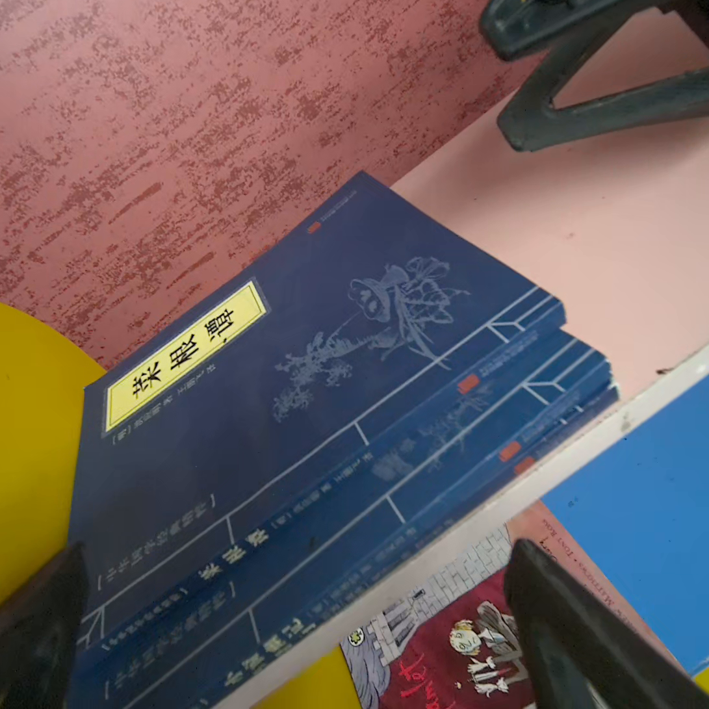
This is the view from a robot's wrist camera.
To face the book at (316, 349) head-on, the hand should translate 0.01 m to the right and 0.00 m up.
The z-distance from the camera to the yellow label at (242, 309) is 0.21 m.
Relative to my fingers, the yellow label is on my left.
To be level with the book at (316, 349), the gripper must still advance 0.08 m.
